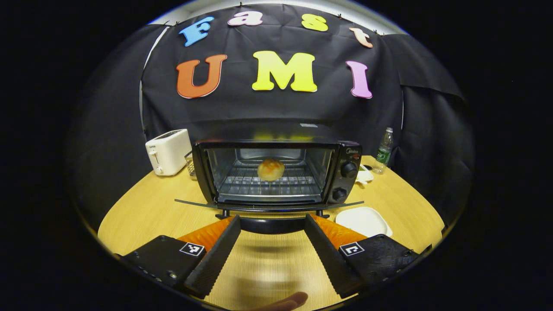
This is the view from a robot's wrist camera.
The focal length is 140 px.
(1) How far does the food at (271, 166) lie from the point of view of this shot? Round it.
Solution: Measured from the camera, the food at (271, 166) is 13 in away.
(2) The white plate at (361, 218) vs the white toaster, which is nearer the lens?
Solution: Between the white toaster and the white plate at (361, 218), the nearer to the camera turns out to be the white plate.
